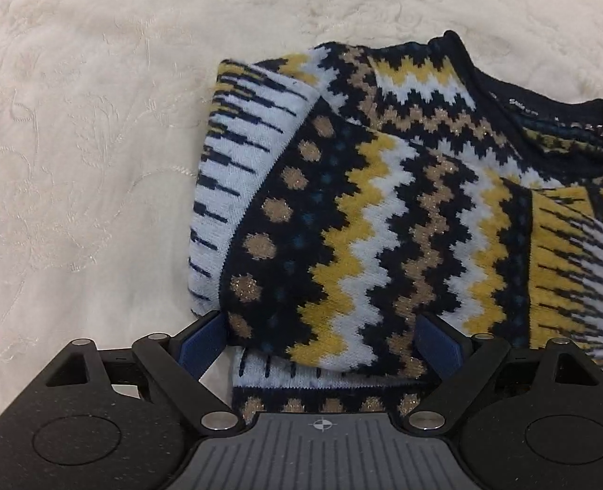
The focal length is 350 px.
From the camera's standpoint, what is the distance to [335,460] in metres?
0.052

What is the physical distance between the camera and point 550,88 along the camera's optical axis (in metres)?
0.222

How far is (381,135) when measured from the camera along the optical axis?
0.598 feet

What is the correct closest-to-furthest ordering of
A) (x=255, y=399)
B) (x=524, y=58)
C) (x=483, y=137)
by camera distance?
(x=255, y=399) < (x=483, y=137) < (x=524, y=58)

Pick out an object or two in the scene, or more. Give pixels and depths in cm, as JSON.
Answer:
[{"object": "neck label", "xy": [519, 102], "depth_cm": 21.3}, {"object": "cream bedspread", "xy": [91, 121], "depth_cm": 18.1}, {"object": "patterned sweater", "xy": [411, 225], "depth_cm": 16.1}]

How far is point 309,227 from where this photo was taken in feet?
0.508

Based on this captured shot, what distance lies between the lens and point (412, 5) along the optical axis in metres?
0.238

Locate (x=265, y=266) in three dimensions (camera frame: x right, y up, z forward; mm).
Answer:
(-15, -9, 147)

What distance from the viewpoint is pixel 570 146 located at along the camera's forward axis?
0.669 feet

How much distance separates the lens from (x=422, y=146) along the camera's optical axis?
0.594 ft

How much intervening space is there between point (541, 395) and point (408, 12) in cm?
28.6

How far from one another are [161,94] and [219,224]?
0.336ft

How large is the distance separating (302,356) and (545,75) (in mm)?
298

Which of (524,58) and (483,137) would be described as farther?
(524,58)

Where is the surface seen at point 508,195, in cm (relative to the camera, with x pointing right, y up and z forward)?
(11.6, 2.8, 17.4)

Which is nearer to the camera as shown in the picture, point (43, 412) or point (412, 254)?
point (43, 412)

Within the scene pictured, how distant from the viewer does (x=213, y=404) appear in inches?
2.69

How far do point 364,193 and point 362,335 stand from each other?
66 millimetres
